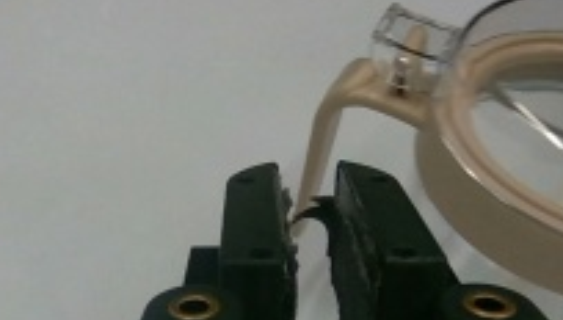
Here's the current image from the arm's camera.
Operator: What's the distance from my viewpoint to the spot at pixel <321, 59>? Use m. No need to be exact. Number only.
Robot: 0.32
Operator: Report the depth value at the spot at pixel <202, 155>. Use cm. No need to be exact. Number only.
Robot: 26
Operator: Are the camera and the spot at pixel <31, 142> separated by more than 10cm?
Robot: yep
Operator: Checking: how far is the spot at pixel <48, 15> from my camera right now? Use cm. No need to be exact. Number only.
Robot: 34
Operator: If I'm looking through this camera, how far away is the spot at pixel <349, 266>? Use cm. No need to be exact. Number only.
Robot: 10
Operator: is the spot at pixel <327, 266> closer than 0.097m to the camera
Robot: nope
